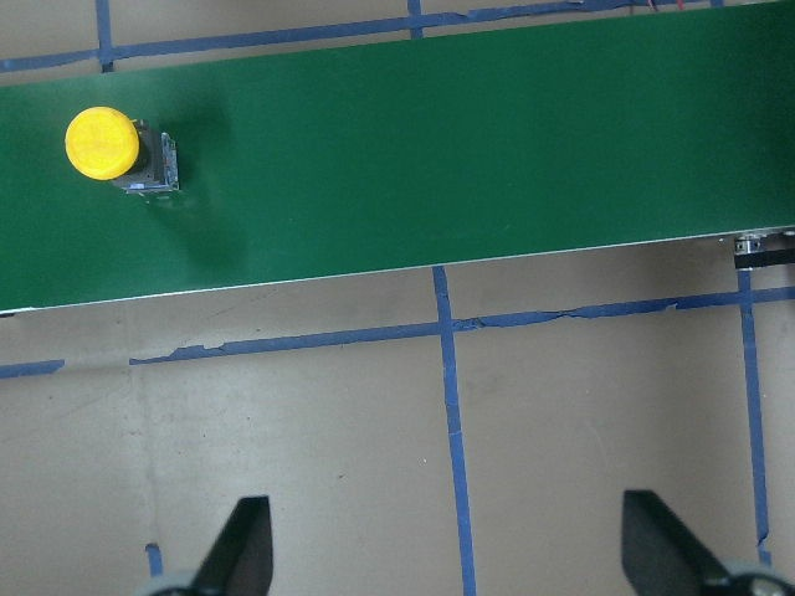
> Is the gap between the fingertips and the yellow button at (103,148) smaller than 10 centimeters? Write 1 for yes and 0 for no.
0
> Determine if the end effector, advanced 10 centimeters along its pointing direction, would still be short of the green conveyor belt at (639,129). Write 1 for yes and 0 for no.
1
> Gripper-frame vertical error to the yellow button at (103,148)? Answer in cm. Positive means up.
12.2
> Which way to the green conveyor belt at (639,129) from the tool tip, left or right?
right
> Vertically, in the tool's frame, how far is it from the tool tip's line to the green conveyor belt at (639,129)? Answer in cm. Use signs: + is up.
14.3
